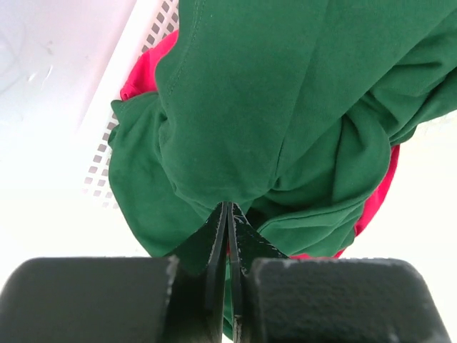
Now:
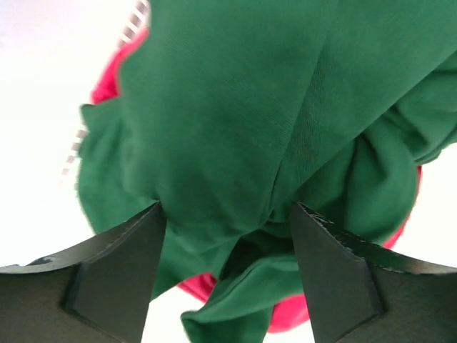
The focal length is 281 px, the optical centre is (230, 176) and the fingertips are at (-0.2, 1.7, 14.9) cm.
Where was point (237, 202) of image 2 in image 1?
[251, 168]
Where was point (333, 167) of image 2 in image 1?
[325, 143]
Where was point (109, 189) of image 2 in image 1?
[136, 172]
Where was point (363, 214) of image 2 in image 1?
[349, 178]
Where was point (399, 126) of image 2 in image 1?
[375, 109]
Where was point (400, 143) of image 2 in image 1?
[376, 122]
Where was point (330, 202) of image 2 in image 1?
[323, 174]
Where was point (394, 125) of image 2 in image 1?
[371, 108]
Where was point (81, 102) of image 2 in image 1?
[111, 98]
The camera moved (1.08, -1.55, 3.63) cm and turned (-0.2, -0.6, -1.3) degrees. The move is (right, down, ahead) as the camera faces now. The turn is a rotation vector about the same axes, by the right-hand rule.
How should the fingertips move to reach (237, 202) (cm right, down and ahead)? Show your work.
In image 1: (251, 168)
Lens distortion: small
Without the rotation = (251, 168) rotated by (0.2, 0.6, 1.3) degrees = (254, 168)
Parallax in y = 168 − 202 = -34 px
Pixels from centre = 168 − 176 = -8 px
Depth = (focal length × move down − pixels from centre × move ahead) / parallax = (281 × (-1.55) − (-8) × 3.63) / (-34) = (-435.55 − (-29.04)) / (-34) = -406.51 / (-34) = 12.0 cm
Right of the camera = (x − centre x) × depth / focal length = (237 − 230) × 12.0 / 281 = 0.3 cm
Down from the camera = (y − centre y) × depth / focal length = (202 − 176) × 12.0 / 281 = 1.1 cm
From the fingertips = (right, down, depth) − fingertips = (0.3, 1.1, 12.0) − (-0.2, 1.7, 14.9) = (0.5, -0.6, -2.9) cm
Would closing now pinch that exact spot? no
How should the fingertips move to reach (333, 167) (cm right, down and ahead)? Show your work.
In image 1: (325, 143)
Lens distortion: small
Without the rotation = (325, 143) rotated by (0.2, 0.6, 1.3) degrees = (329, 144)
Parallax in y = 144 − 167 = -23 px
Pixels from centre = 144 − 176 = -32 px
Depth = (focal length × move down − pixels from centre × move ahead) / parallax = (281 × (-1.55) − (-32) × 3.63) / (-23) = (-435.55 − (-116.16)) / (-23) = -319.39 / (-23) = 13.9 cm
Right of the camera = (x − centre x) × depth / focal length = (333 − 230) × 13.9 / 281 = 5.1 cm
Down from the camera = (y − centre y) × depth / focal length = (167 − 176) × 13.9 / 281 = -0.4 cm
From the fingertips = (right, down, depth) − fingertips = (5.1, -0.4, 13.9) − (-0.2, 1.7, 14.9) = (5.3, -2.1, -1.0) cm
Would closing now pinch that exact spot? no
